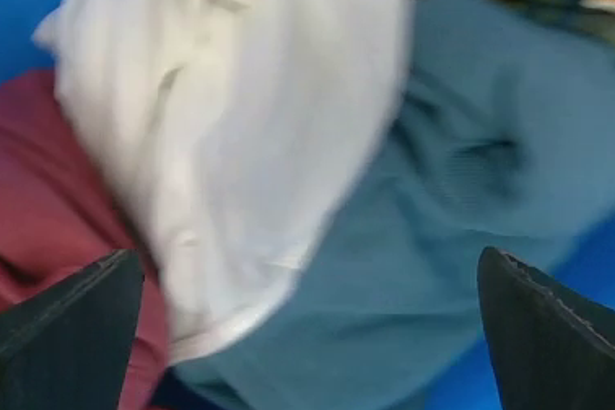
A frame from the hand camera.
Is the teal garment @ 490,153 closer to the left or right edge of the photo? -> Right.
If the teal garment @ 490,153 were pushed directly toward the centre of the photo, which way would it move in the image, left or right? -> Left.
